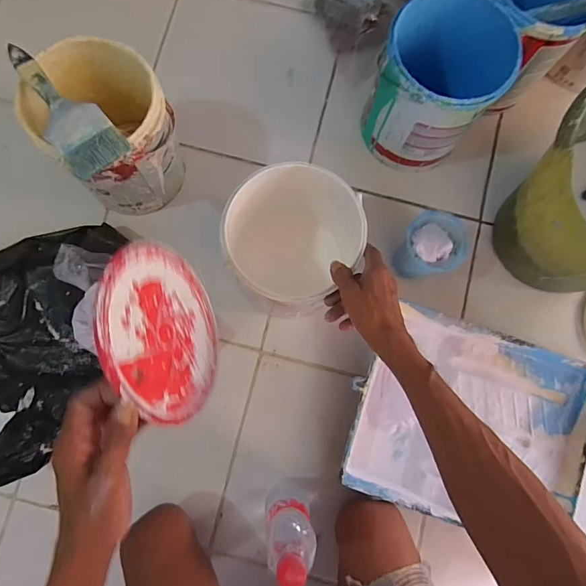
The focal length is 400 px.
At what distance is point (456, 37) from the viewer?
0.64 metres

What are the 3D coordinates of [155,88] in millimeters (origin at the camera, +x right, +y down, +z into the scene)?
(-179, -262, 521)

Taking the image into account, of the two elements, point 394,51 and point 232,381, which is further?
point 232,381

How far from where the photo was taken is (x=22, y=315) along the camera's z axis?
0.65m

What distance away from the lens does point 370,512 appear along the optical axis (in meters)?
0.55

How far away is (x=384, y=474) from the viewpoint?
62.4cm

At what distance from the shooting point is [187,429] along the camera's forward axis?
2.089 ft

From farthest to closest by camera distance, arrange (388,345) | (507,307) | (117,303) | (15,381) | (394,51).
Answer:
(507,307) > (15,381) > (394,51) > (388,345) > (117,303)

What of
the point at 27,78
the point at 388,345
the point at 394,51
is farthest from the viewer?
the point at 394,51

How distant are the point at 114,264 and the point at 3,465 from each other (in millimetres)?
397

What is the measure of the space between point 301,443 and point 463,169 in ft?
1.87

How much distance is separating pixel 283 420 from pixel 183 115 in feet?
1.78

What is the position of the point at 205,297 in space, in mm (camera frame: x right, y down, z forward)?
(-105, 6, 467)

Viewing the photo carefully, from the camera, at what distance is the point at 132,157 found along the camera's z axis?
525 millimetres

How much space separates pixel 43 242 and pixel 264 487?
1.757 feet

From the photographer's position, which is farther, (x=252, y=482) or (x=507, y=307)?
(x=507, y=307)

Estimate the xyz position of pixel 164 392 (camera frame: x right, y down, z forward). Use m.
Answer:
(-0.124, 0.096, 0.371)

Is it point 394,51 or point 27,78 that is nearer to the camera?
point 27,78

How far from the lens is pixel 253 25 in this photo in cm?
76.6

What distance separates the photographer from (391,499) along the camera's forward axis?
0.56 meters

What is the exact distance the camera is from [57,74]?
54.9 cm

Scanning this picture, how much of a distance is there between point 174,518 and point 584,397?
2.090ft

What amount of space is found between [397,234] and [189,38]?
51.5 centimetres
